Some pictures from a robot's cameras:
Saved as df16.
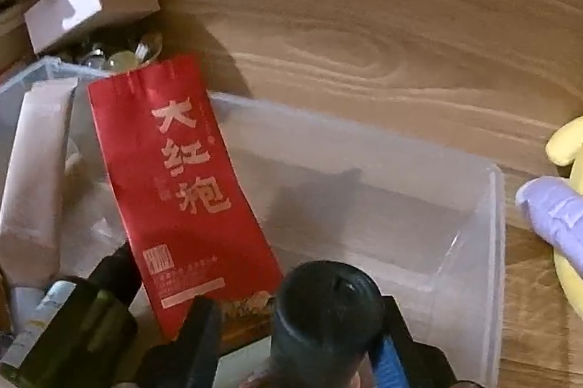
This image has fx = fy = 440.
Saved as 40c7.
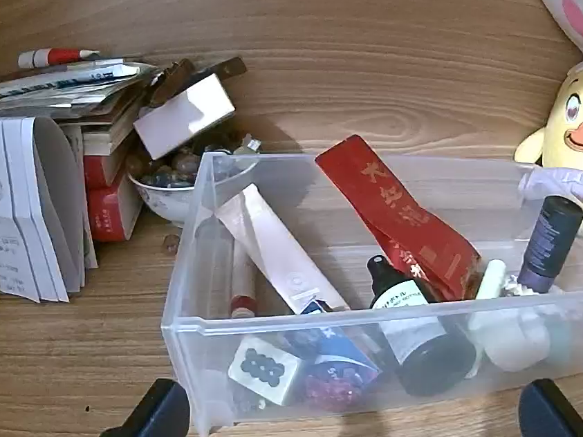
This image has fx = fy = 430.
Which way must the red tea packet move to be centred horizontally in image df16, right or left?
right

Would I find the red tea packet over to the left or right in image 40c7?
right

